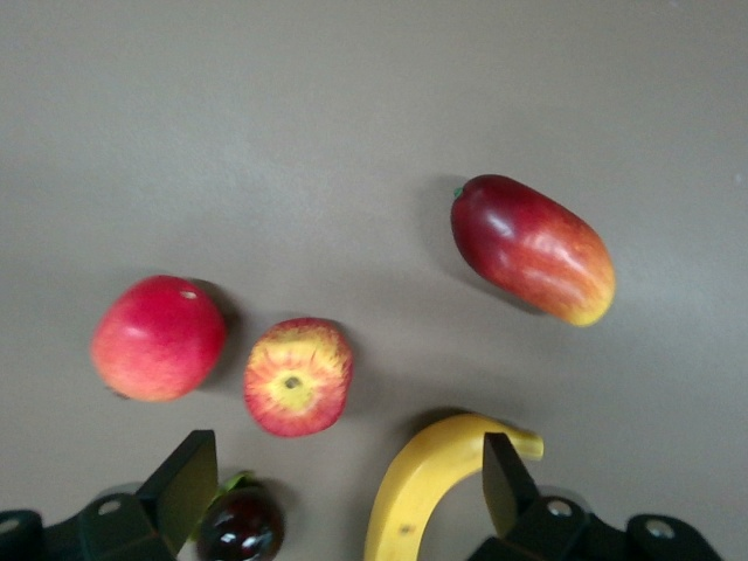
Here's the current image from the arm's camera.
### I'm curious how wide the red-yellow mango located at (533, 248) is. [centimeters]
6.3

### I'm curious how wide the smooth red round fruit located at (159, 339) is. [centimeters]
7.8

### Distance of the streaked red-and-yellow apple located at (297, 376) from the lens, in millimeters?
268

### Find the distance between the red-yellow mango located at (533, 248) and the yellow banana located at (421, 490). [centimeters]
17.4

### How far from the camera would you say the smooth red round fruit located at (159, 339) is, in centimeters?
26.3

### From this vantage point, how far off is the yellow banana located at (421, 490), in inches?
11.9

